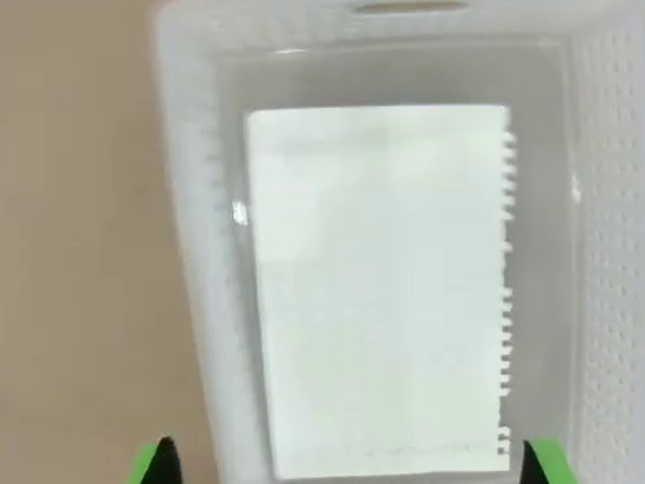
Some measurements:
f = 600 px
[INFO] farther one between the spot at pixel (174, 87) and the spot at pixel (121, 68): The spot at pixel (121, 68)
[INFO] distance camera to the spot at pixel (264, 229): 12.5 inches
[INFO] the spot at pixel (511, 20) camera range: 10.6 inches
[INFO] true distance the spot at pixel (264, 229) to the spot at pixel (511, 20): 6.5 inches
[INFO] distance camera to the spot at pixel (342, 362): 12.9 inches
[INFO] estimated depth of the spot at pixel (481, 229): 12.3 inches
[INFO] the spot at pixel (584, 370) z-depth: 12.9 inches
